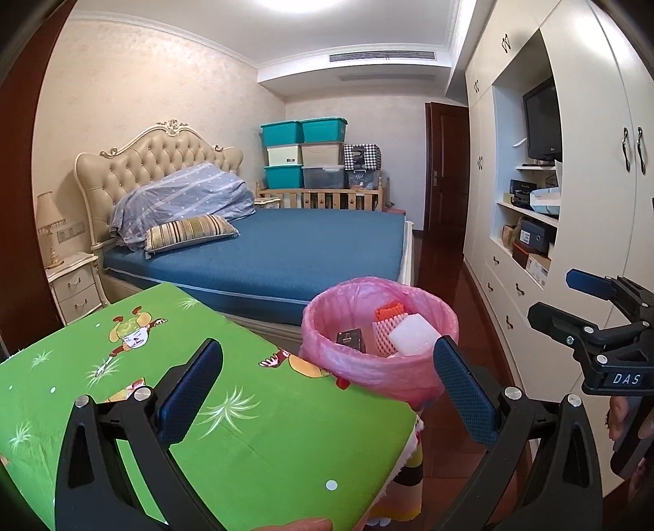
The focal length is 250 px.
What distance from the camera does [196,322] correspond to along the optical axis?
388 millimetres

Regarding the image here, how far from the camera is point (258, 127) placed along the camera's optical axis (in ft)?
10.577

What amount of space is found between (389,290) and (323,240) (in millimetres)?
895

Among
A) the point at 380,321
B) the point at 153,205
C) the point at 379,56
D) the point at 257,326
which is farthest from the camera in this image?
the point at 379,56

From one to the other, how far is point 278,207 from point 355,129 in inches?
71.57

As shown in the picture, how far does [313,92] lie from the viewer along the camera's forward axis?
3.577 m

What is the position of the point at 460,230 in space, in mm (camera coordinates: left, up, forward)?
(-1979, 592, 3425)

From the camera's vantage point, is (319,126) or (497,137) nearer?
(497,137)

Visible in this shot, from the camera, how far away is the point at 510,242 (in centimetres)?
130.8

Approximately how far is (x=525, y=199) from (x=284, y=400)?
1.718 metres

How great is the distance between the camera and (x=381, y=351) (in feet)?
1.324

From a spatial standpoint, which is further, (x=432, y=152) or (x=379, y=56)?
(x=432, y=152)

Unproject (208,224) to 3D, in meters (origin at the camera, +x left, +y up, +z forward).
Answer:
(0.696, 0.267, 1.328)

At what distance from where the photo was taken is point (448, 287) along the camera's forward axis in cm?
217.5

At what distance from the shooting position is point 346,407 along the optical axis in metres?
0.245

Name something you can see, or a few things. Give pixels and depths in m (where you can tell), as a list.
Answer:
- pink bag [409, 370]: 0.268 m
- black box [350, 339]
- white foam block [414, 336]: 0.357 m
- green-clothed table [262, 433]: 0.207 m

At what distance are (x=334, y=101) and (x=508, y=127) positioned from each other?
3082mm

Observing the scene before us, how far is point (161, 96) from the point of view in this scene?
62.82 inches
